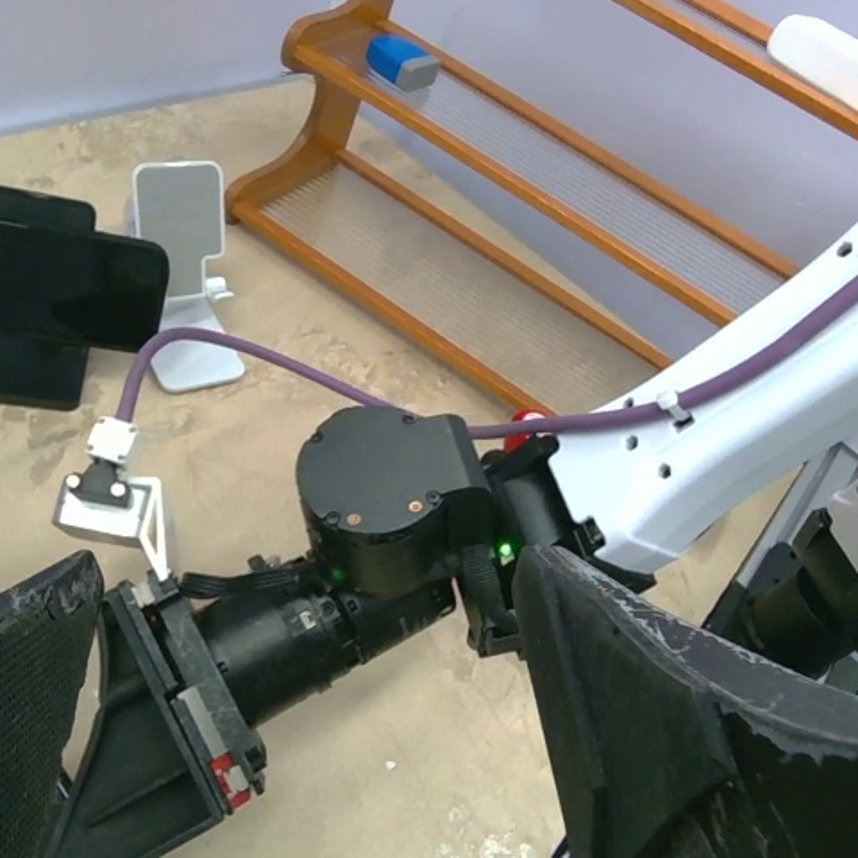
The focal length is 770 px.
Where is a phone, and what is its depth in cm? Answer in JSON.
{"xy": [54, 285], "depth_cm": 47.2}
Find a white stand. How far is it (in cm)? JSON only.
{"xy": [176, 215], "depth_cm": 52.9}
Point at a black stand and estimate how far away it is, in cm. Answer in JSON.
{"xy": [27, 370], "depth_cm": 51.2}
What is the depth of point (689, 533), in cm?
30.9
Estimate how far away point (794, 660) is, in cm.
52.5
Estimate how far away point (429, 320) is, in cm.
69.1
